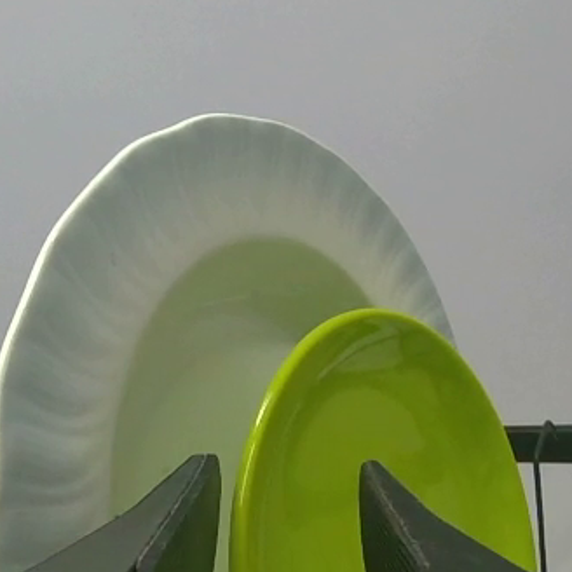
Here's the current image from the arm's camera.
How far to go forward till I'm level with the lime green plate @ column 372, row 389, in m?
0.047 m.

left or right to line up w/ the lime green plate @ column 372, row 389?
Right.

